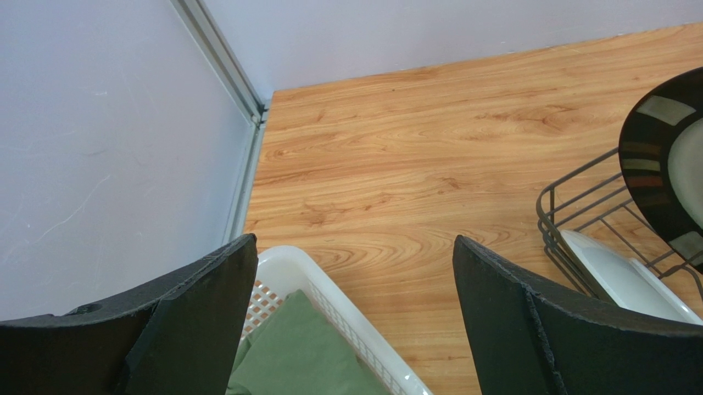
Input: Which edge of the photo, left or right, is the plate located at (x=660, y=147) nearer to?
Output: Right
Input: To move the plate located at (x=660, y=147) to the centre of the picture, should it be slid left or right?
Output: Left
